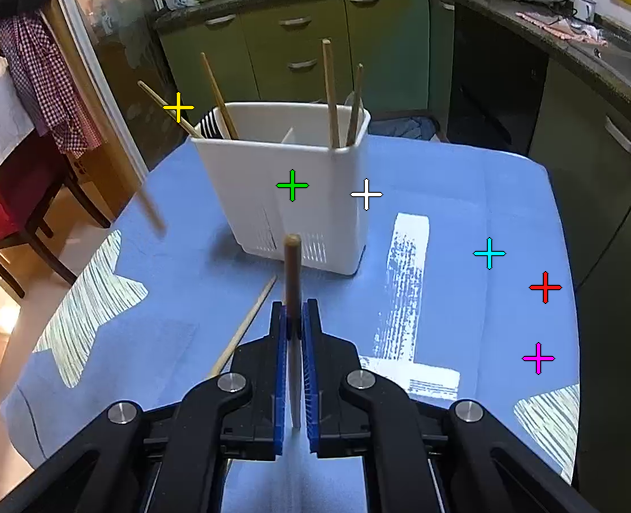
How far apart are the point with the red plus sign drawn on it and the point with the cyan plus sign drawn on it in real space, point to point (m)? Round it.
0.07
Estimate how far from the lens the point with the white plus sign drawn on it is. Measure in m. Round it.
0.30
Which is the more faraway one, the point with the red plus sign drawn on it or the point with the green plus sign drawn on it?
point with the red plus sign drawn on it
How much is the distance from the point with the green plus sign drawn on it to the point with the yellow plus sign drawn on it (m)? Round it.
1.60
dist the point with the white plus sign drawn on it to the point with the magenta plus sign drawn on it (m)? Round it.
0.23
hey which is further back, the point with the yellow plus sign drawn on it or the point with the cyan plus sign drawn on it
point with the yellow plus sign drawn on it
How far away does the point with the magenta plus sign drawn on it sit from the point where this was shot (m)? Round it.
0.27
